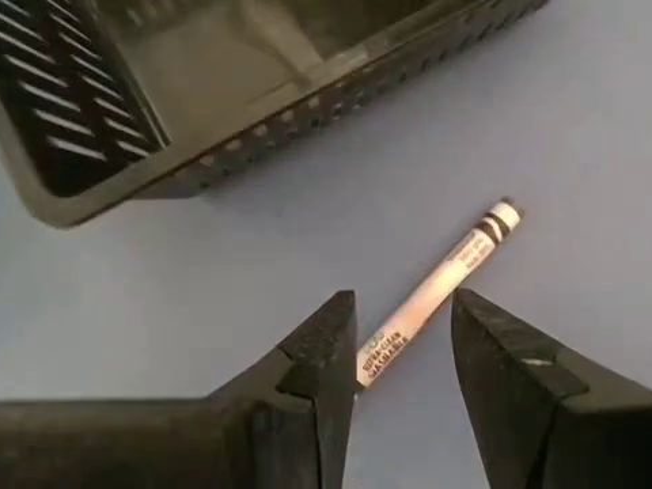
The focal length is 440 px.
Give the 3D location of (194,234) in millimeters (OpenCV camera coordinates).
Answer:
(-39, -3, 137)

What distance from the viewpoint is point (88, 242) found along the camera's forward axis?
13.9 centimetres

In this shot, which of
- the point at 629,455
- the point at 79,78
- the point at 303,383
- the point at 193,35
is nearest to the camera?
the point at 629,455

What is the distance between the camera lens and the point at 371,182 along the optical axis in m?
0.14

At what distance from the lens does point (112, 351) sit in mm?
134

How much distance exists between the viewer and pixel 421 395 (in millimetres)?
125

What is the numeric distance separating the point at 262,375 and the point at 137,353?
8.1 centimetres

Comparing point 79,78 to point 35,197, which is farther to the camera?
point 79,78

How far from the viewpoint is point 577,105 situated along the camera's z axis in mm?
134

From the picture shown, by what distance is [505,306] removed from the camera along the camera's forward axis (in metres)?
0.13

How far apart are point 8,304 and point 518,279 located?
152 millimetres

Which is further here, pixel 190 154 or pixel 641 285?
pixel 641 285

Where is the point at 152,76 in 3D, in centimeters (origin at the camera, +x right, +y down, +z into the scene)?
(-5.4, -5.3, 14.3)

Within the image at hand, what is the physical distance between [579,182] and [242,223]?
4.11 inches

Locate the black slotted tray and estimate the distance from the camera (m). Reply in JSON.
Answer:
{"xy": [93, 124], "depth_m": 0.109}

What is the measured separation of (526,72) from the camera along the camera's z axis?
5.38 inches

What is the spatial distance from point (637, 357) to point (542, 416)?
86 mm

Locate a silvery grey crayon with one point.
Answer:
[444,291]

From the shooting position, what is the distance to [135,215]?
0.14m
